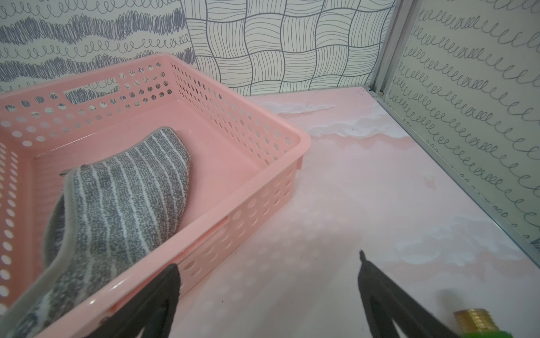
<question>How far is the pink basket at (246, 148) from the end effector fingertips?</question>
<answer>The pink basket at (246, 148) sits 180 millimetres from the gripper's fingertips.</answer>
